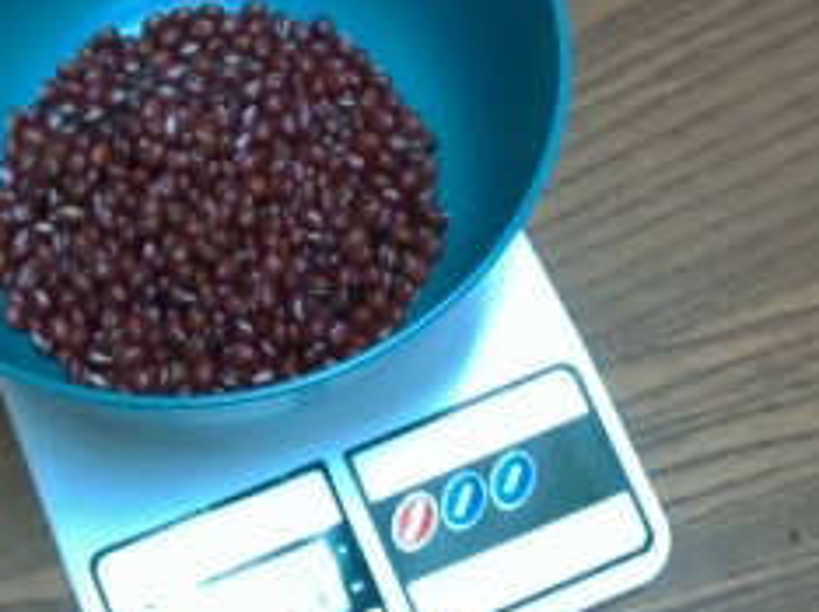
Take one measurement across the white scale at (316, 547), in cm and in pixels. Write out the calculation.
Physical size ≈ 15.1 cm
Opposite edges: (74, 588), (597, 379)
Size in pixels = √((597 - 74)² + (588 - 379)²) = 563 px
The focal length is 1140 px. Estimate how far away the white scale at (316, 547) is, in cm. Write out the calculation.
Depth = focal length × physical size / size in pixels = 1140 × 15.1 / 563 = 30.6 cm
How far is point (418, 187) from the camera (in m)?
0.301
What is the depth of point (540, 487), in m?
0.304
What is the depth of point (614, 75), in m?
0.361
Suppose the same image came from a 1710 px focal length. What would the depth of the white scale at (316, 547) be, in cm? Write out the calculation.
Depth = focal length × physical size / size in pixels = 1710 × 15.1 / 563 = 45.9 cm
